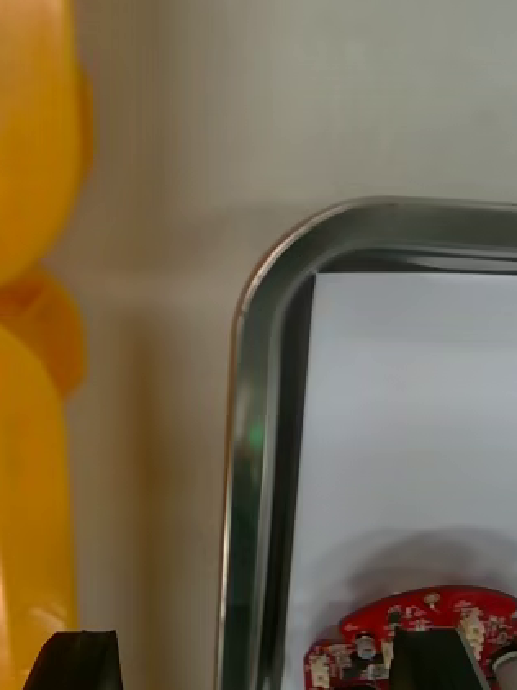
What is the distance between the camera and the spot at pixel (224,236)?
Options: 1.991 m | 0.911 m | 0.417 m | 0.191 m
0.191 m
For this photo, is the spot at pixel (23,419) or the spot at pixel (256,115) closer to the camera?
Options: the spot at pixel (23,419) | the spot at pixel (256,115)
the spot at pixel (23,419)
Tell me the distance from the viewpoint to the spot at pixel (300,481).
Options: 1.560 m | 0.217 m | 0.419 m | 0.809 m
0.217 m
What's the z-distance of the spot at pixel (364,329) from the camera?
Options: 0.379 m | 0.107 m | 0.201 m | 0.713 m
0.201 m
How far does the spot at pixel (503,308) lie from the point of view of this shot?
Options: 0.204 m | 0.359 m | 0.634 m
0.204 m
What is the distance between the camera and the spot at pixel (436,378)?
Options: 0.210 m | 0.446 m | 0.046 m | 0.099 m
0.210 m
